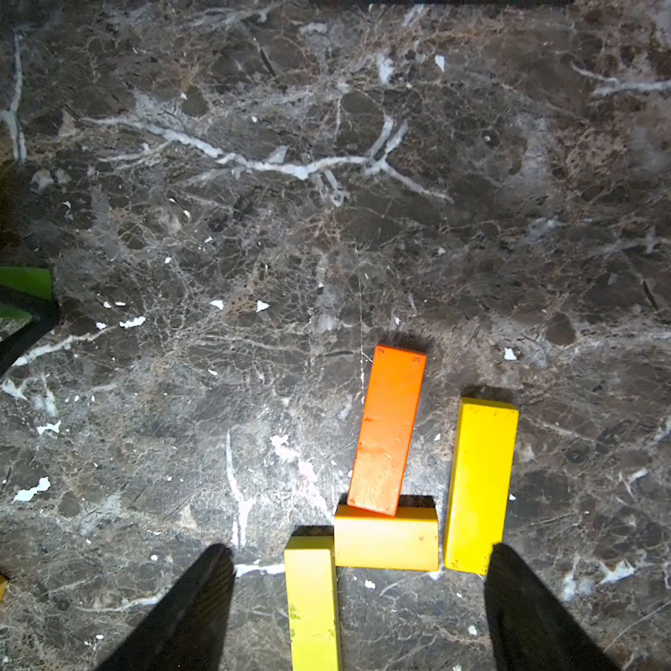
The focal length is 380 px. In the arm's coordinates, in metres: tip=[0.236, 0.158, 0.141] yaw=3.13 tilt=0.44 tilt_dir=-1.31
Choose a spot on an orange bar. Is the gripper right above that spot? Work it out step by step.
Orange bar: at (396, 378)
Spot straight below the gripper: (383, 428)
Error right in the picture ≈ 0.007 m
Error up in the picture ≈ 0.026 m
Picture right, in the arm's axes = (cos(yaw), sin(yaw)) = (cos(3.13), sin(3.13)) = (-1.000, 0.012)
Picture up, in the arm's axes = (-sin(yaw), cos(yaw)) = (-0.012, -1.000)
Move = error right × picture right + error up × picture up = 0.007 × (-1.000, 0.012) + 0.026 × (-0.012, -1.000) = (-0.007, -0.026) m
Goal = tip + move = (0.236, 0.158) + (-0.007, -0.026) = (0.229, 0.132) m
Distance to move = √((-0.007)² + (-0.026)²) = 0.027 m
Lined up (within 0.02 m)? 0.027 ≥ 0.02, so no
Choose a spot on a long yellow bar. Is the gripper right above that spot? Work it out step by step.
Long yellow bar: at (310, 551)
Spot straight below the gripper: (383, 428)
Error right in the picture ≈ -0.042 m
Error up in the picture ≈ -0.071 m
Picture right, in the arm's axes = (cos(yaw), sin(yaw)) = (cos(3.13), sin(3.13)) = (-1.000, 0.012)
Picture up, in the arm's axes = (-sin(yaw), cos(yaw)) = (-0.012, -1.000)
Move = error right × picture right + error up × picture up = -0.042 × (-1.000, 0.012) + (-0.071) × (-0.012, -1.000) = (0.043, 0.070) m
Goal = tip + move = (0.236, 0.158) + (0.043, 0.070) = (0.279, 0.228) m
Distance to move = √(0.043² + 0.070²) = 0.082 m
Lined up (within 0.02 m)? 0.082 ≥ 0.02, so no
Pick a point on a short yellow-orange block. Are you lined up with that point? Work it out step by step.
Short yellow-orange block: at (377, 541)
Spot straight below the gripper: (383, 428)
Error right in the picture ≈ -0.002 m
Error up in the picture ≈ -0.062 m
Picture right, in the arm's axes = (cos(yaw), sin(yaw)) = (cos(3.13), sin(3.13)) = (-1.000, 0.012)
Picture up, in the arm's axes = (-sin(yaw), cos(yaw)) = (-0.012, -1.000)
Move = error right × picture right + error up × picture up = -0.002 × (-1.000, 0.012) + (-0.062) × (-0.012, -1.000) = (0.003, 0.062) m
Goal = tip + move = (0.236, 0.158) + (0.003, 0.062) = (0.239, 0.220) m
Distance to move = √(0.003² + 0.062²) = 0.062 m
Lined up (within 0.02 m)? 0.062 ≥ 0.02, so no
